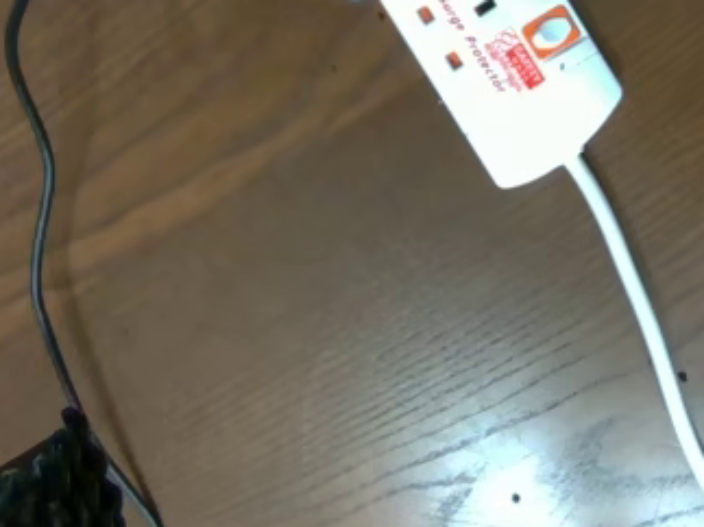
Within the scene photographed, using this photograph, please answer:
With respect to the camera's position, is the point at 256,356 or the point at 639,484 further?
the point at 256,356

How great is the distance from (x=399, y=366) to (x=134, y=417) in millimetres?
146

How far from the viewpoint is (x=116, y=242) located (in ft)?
1.221

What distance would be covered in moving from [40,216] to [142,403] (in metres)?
0.109

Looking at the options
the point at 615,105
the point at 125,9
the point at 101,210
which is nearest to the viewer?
the point at 615,105

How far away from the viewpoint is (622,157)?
0.298 metres

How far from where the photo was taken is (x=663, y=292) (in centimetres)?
30.5

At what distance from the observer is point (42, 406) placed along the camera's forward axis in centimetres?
40.4

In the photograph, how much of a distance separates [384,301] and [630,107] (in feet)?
0.472

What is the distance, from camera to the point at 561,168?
30.6cm

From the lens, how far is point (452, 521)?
0.355m

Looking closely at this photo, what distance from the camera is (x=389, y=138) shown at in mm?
324

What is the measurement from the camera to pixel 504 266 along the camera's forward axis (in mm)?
322

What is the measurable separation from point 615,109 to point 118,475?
31.4 cm

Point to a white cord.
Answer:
[661, 345]

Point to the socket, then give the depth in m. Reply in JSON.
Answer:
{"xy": [498, 40], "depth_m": 0.277}

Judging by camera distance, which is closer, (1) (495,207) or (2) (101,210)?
(1) (495,207)

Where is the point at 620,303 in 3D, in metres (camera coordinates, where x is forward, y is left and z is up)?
(0.312, -0.122, -0.019)

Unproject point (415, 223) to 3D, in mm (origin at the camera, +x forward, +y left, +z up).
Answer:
(329, -30, 19)
